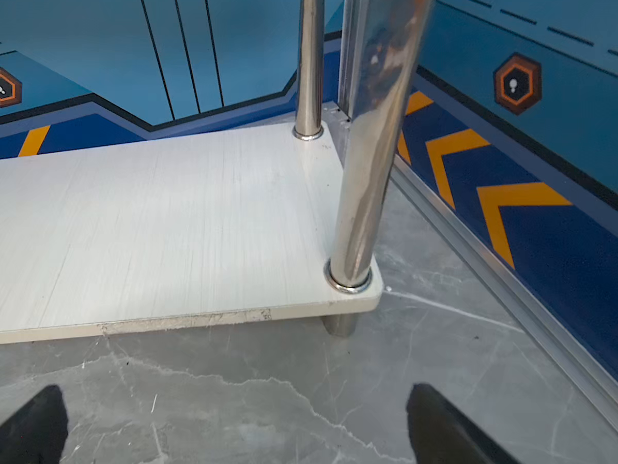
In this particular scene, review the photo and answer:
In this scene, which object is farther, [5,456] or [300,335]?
[300,335]

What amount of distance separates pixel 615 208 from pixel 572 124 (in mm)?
62

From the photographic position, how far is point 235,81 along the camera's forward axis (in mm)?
462

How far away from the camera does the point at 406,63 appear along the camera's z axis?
0.14 metres

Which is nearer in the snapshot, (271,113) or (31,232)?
(31,232)

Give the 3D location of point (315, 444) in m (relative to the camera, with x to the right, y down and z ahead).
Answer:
(0.001, 0.129, 0.245)

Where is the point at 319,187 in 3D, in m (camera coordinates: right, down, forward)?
(0.006, -0.036, 0.301)

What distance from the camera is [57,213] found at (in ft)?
0.89

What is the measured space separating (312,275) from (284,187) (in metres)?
0.09

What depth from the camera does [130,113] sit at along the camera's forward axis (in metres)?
0.42

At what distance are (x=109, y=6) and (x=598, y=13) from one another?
0.42 metres

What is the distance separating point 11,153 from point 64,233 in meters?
0.25

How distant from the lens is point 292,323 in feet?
0.97

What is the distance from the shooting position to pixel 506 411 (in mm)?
270

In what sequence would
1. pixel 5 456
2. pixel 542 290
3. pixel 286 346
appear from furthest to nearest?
pixel 542 290
pixel 286 346
pixel 5 456

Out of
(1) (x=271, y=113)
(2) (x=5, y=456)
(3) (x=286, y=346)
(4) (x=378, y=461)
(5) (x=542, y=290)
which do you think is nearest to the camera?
(2) (x=5, y=456)

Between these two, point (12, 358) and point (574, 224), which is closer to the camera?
point (12, 358)

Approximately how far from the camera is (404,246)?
0.35 meters

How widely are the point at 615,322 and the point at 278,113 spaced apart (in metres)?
0.41

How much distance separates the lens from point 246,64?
0.45m

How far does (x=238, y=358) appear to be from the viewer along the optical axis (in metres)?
0.27

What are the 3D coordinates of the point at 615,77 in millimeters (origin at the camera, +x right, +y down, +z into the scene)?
(195, -97, 270)

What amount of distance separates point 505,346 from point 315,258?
0.15 meters
